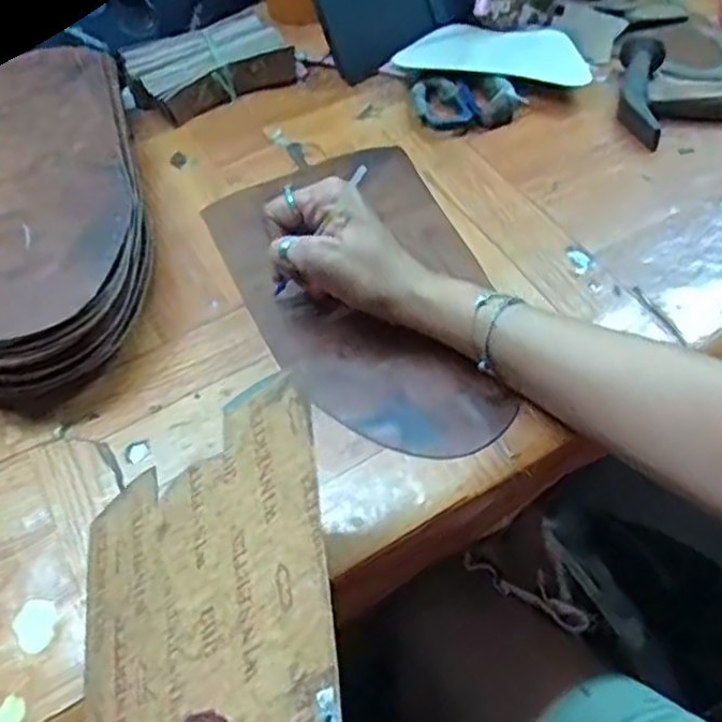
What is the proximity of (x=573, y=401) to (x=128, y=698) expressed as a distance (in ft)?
0.852

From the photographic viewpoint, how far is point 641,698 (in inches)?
20.24

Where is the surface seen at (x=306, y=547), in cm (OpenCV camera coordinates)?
(-2.2, 7.4, 29.7)

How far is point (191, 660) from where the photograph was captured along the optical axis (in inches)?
12.33

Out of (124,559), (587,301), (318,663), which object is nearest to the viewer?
(318,663)

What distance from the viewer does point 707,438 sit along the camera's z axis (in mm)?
355

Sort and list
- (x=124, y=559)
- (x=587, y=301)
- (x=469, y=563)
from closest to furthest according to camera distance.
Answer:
(x=124, y=559)
(x=587, y=301)
(x=469, y=563)

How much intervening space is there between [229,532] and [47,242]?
9.78 inches

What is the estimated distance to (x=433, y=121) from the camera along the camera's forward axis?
0.610 meters

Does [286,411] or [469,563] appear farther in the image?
[469,563]

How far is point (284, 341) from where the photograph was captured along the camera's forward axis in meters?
0.489

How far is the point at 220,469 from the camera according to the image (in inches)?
14.15

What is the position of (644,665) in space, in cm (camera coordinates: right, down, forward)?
(22.5, 24.2, 59.8)

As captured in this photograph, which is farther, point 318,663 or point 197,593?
point 197,593

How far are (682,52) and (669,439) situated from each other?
431mm

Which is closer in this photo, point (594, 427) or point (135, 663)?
point (135, 663)

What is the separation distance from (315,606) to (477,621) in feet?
1.142

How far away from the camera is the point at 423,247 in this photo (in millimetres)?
529

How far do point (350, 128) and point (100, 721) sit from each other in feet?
1.566

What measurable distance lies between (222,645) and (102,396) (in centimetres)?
22.3

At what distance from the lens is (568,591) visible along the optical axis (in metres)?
0.570

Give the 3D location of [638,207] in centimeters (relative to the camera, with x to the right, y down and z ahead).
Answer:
(20.0, -11.0, 53.8)

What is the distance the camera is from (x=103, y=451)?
0.448 meters
